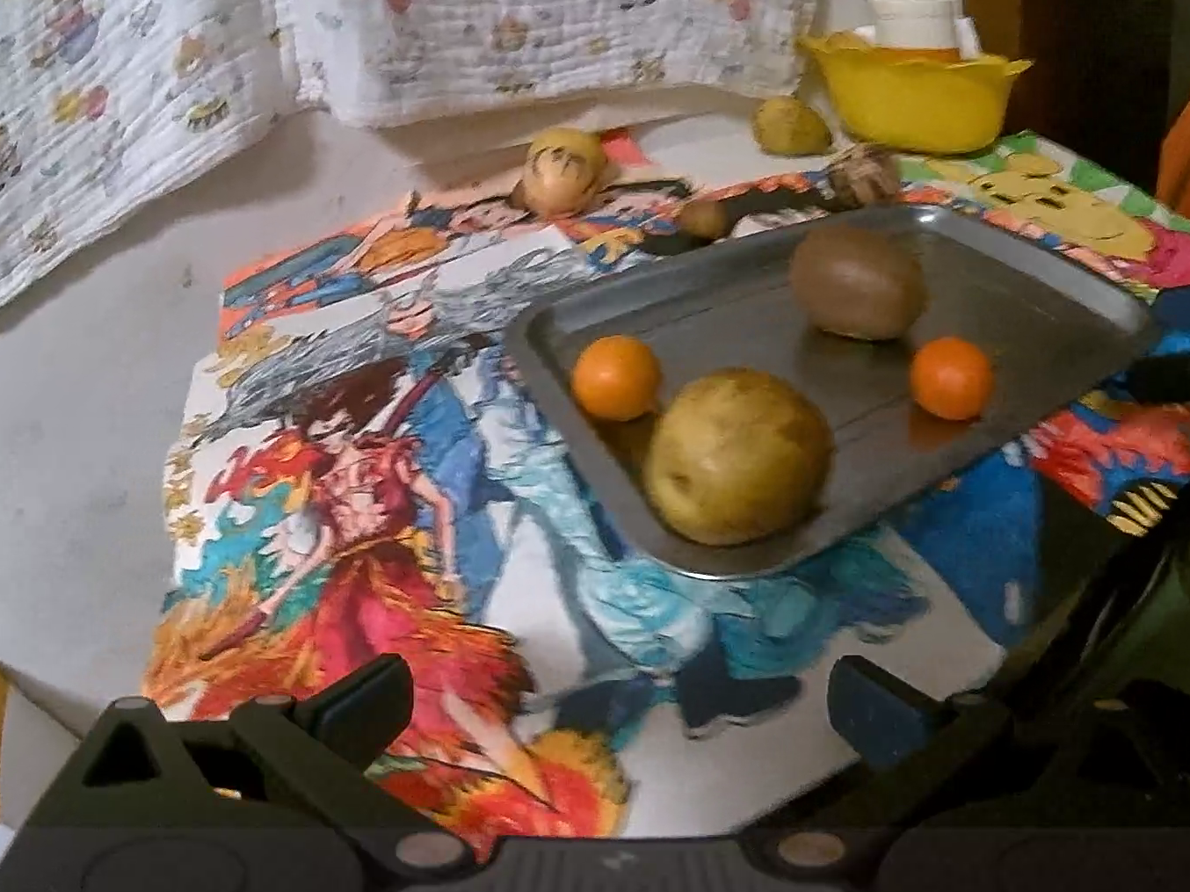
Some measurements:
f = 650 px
How wide is the yellow-brown fruit from the gripper's point of view? 5.4 centimetres.
Can you tell me whether the kiwi or the yellow-brown fruit is closer to the camera? The yellow-brown fruit.
